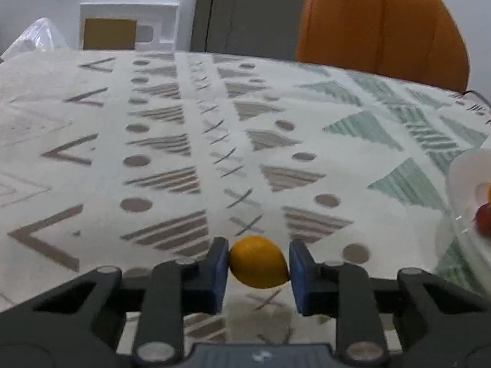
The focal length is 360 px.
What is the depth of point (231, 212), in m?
0.207
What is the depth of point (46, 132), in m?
0.244
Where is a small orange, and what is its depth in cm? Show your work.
Position in the image: (257, 263)
Edge pixels: (249, 235), (263, 288)
Apparent size = sqrt((263 - 249)**2 + (288 - 235)**2) = 55 px
Actual size ~ 2.2 cm
Distance from the camera = focal length * actual size / apparent size = 360 * 2.2 / 55 = 14.4 cm
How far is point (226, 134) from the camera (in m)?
0.282
